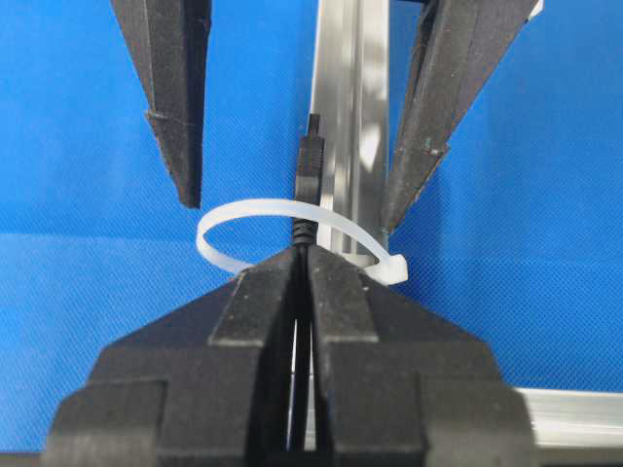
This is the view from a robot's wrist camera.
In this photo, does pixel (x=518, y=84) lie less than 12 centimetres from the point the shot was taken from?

nope

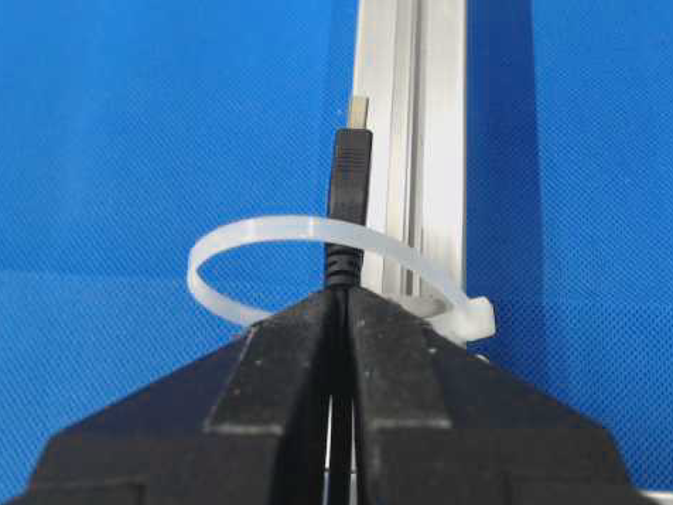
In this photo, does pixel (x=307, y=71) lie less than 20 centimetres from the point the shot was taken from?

nope

